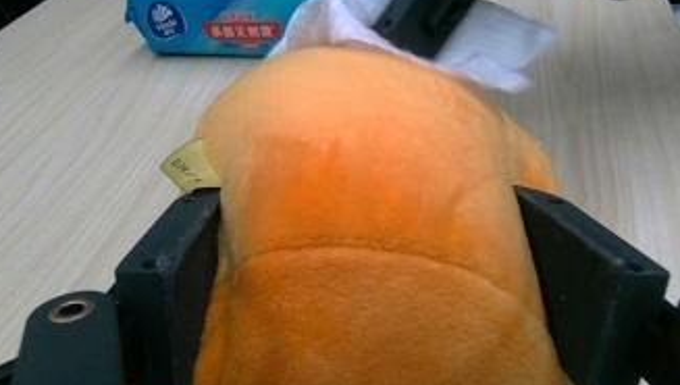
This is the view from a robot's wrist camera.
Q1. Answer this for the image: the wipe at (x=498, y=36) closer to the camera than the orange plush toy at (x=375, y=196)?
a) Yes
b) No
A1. b

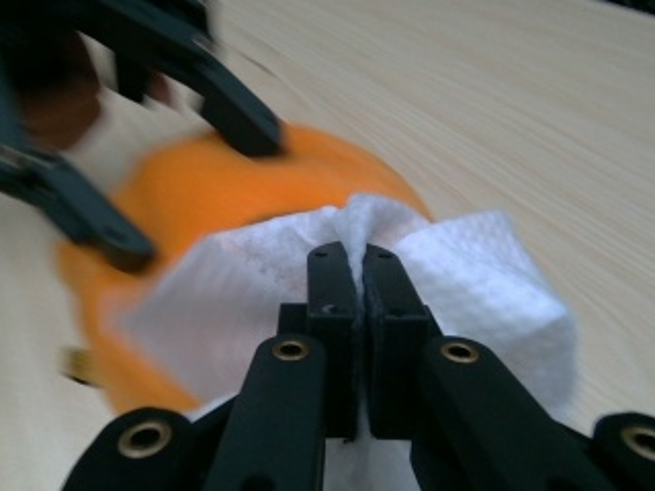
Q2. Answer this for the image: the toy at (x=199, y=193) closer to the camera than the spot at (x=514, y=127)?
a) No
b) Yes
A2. b

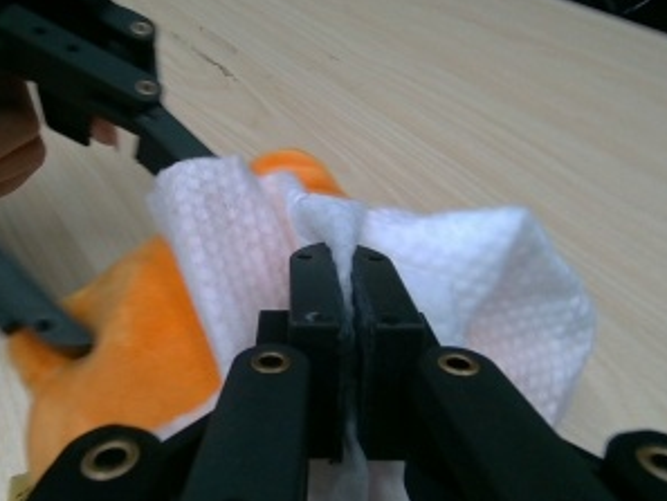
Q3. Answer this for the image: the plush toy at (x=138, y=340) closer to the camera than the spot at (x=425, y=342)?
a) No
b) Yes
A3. a

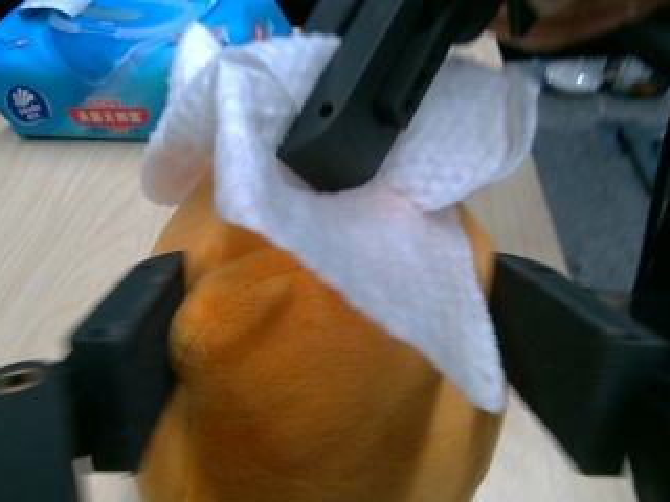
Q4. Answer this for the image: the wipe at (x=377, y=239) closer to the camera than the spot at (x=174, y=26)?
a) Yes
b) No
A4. a

